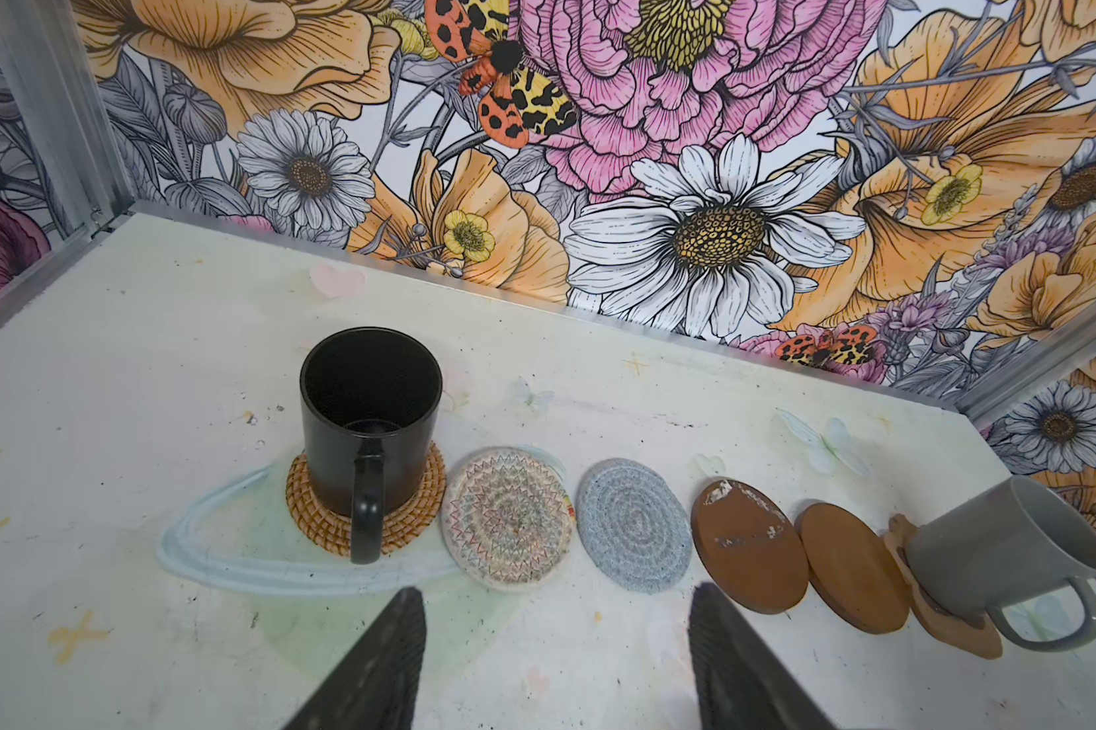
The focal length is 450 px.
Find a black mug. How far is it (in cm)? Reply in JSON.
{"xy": [371, 380], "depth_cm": 31.3}
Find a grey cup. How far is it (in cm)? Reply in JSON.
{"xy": [1010, 545], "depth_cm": 37.1}
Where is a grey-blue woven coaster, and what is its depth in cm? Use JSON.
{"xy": [631, 518], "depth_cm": 37.8}
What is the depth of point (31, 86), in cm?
36.8
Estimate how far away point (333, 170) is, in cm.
46.0
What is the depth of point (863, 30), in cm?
39.4
